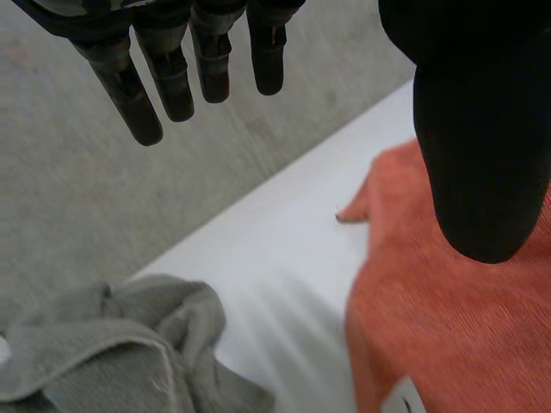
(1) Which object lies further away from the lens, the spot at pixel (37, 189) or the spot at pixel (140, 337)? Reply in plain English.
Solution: The spot at pixel (37, 189) is more distant.
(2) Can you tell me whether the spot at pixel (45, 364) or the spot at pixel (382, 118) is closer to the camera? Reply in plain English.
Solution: The nearer one is the spot at pixel (45, 364).
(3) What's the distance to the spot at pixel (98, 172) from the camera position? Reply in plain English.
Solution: Roughly 60.1 centimeters from the viewpoint.
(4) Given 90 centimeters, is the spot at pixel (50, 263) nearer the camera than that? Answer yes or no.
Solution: Yes
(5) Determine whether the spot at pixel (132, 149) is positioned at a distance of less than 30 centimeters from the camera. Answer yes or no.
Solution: No
